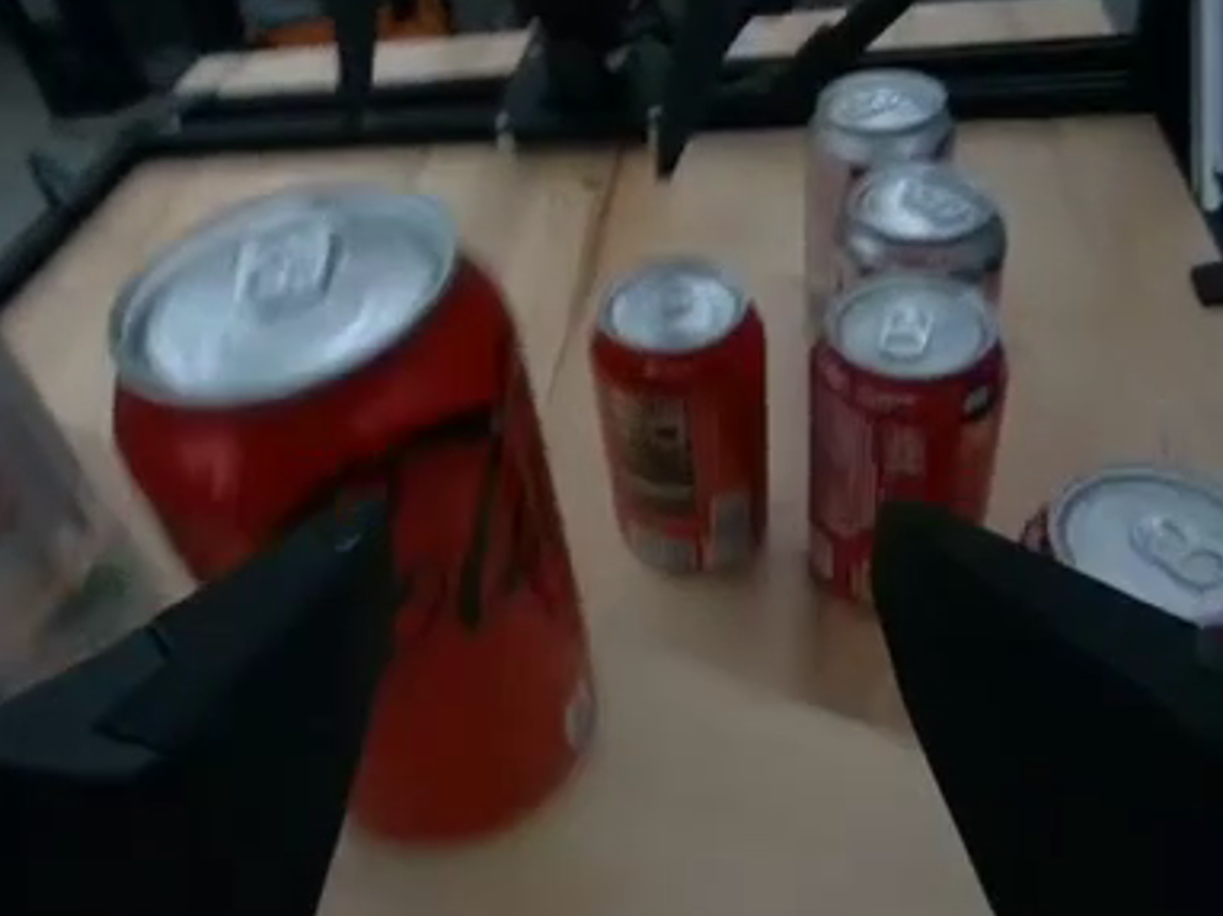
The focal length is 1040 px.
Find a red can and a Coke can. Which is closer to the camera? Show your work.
Red can: at (317, 339), depth ≈ 14.4 cm
Coke can: at (678, 343), depth ≈ 36.0 cm
Comparison: 14.4 < 36.0
Closer: red can
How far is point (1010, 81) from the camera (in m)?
0.663
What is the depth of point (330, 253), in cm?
15.7
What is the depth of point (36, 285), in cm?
69.1
